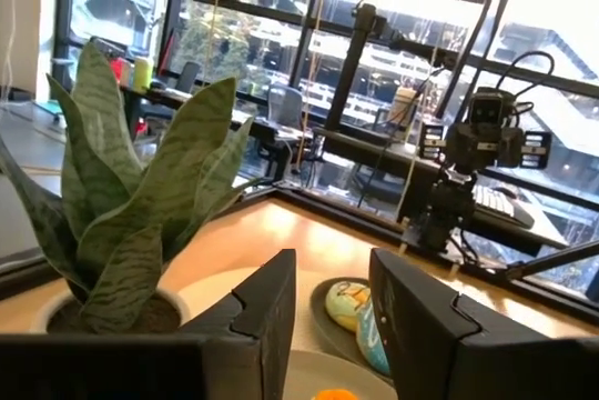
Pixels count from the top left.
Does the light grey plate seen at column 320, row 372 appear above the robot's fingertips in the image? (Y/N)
N.
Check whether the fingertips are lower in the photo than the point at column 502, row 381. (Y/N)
N.
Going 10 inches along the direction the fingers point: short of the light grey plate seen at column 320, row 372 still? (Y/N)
N
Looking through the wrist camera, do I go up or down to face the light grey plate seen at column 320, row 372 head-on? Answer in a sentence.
For the jaws to point directly at the light grey plate seen at column 320, row 372, the camera frame direction is down.
